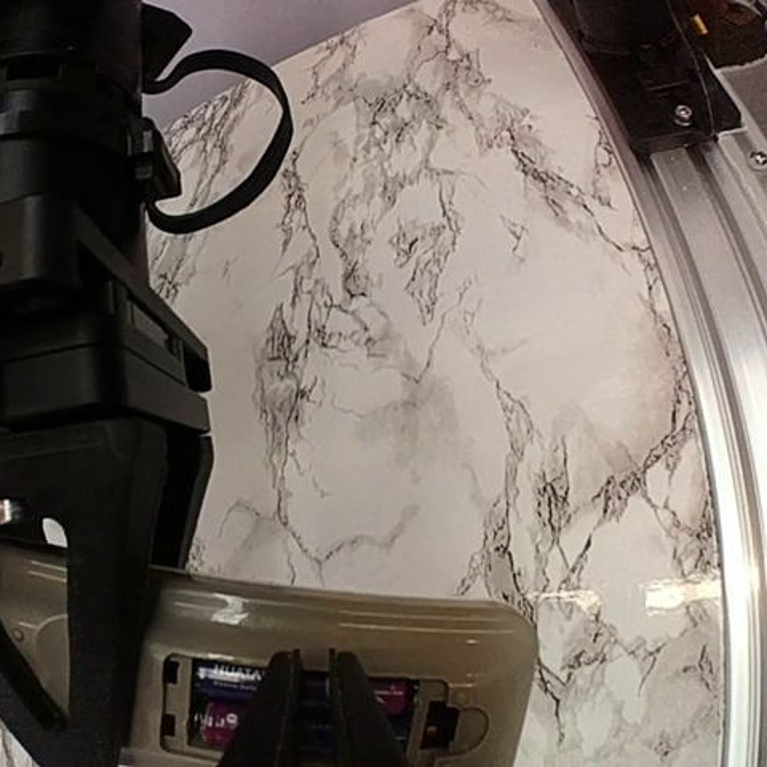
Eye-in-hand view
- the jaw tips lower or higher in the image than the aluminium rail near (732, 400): lower
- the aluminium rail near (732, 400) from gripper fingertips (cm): 19.7
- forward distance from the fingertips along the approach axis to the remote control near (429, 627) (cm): 0.6
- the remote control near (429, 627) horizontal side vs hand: right
